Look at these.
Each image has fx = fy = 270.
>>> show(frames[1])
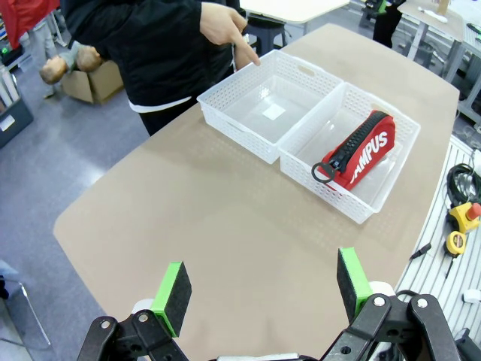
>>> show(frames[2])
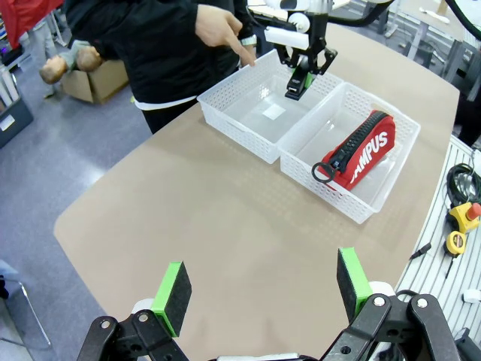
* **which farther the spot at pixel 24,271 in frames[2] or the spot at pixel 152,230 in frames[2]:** spot at pixel 24,271 in frames[2]
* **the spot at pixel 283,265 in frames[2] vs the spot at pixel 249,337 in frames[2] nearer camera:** spot at pixel 249,337 in frames[2]
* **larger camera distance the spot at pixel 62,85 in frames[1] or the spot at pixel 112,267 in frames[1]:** spot at pixel 62,85 in frames[1]
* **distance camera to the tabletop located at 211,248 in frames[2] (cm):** 46
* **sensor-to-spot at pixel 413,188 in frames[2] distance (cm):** 52
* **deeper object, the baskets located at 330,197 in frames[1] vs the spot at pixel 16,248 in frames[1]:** spot at pixel 16,248 in frames[1]
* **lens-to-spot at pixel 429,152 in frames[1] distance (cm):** 58
